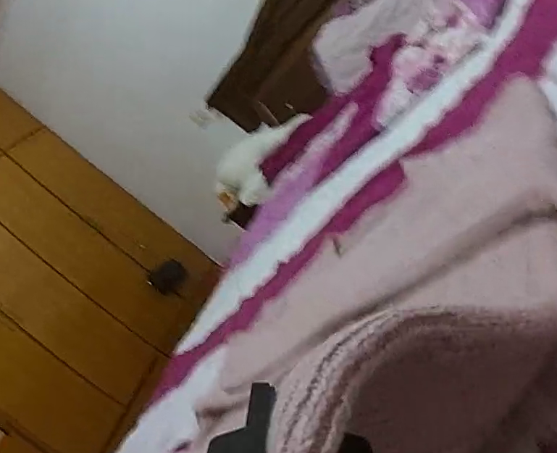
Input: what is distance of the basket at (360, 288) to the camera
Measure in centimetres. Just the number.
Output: Not visible
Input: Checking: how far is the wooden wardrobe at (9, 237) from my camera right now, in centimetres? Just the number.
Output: 209
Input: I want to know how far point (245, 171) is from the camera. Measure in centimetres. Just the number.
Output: 212
